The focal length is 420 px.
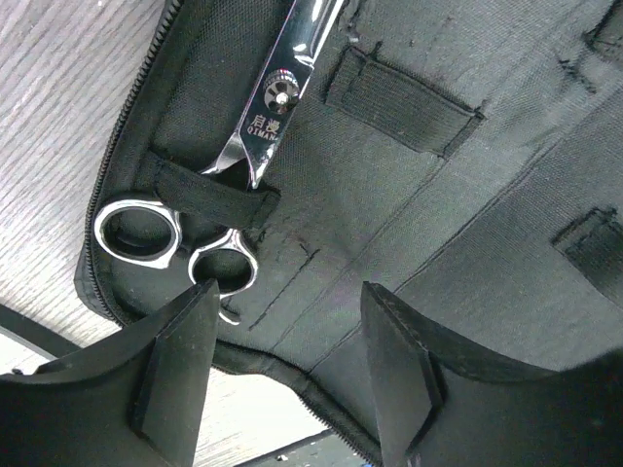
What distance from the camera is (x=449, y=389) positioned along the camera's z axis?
64 millimetres

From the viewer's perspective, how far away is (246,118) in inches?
4.32

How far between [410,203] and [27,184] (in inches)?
4.71

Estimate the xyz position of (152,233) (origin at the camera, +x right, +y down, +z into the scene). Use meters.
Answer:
(-0.053, 0.000, 0.137)

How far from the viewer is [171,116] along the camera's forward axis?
11.1 centimetres

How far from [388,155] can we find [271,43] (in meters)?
0.046

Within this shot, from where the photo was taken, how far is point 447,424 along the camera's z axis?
0.214ft

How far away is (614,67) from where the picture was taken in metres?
0.111

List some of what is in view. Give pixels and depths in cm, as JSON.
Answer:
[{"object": "case", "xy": [506, 146], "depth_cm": 12.5}]

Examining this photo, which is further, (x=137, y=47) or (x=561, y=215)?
(x=561, y=215)

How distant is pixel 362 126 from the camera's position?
0.117 meters

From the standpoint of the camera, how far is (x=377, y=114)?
11.4 centimetres

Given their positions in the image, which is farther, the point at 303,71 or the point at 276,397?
the point at 276,397

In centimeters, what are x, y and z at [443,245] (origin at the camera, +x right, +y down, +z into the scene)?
(4.6, 0.4, 14.9)

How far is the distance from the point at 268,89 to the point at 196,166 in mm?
32

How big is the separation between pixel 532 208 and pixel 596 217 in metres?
0.022

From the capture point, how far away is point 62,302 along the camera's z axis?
16.2cm

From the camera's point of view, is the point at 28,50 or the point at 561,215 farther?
the point at 561,215
